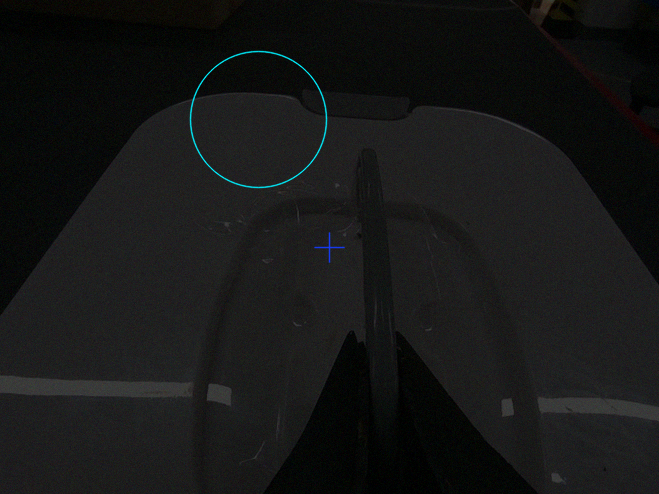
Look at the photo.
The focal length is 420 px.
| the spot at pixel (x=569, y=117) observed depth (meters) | 0.711 |
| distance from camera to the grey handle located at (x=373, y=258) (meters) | 0.099 |
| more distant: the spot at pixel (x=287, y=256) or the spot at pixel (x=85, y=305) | spot at pixel (x=287, y=256) |
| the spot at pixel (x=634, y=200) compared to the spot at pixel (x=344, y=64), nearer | spot at pixel (x=634, y=200) |
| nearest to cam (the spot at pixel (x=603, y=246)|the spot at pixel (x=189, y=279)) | spot at pixel (x=189, y=279) |
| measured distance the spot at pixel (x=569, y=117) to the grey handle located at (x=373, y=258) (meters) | 0.767 |
